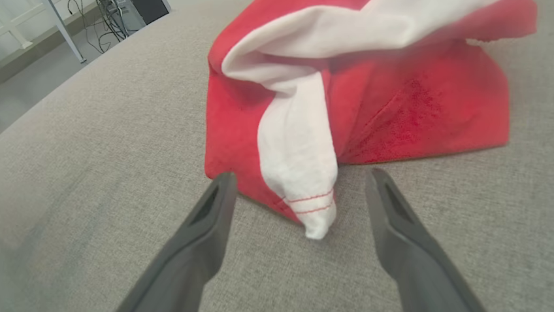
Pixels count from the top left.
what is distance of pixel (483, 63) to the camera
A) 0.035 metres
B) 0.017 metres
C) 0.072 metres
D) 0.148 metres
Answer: D)
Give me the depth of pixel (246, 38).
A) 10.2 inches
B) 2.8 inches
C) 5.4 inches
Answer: C)
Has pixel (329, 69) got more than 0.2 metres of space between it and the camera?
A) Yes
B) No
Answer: B)
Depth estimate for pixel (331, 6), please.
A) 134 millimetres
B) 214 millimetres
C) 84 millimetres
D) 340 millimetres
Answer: A)
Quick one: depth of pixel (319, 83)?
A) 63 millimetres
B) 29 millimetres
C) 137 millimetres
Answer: C)
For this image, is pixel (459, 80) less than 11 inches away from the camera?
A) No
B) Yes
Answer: B)
